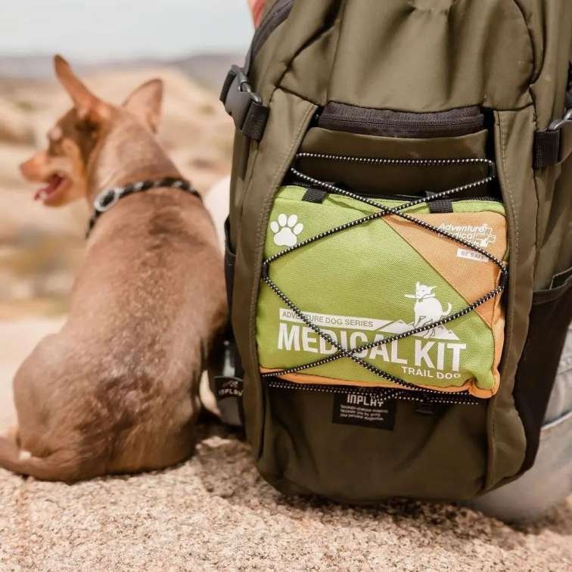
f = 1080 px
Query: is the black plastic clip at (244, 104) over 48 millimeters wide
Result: no
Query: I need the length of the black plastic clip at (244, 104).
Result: approximately 61 millimeters
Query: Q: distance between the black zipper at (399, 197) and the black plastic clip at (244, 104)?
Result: approximately 143 millimeters
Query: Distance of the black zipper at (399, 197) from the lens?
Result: approximately 845 millimeters
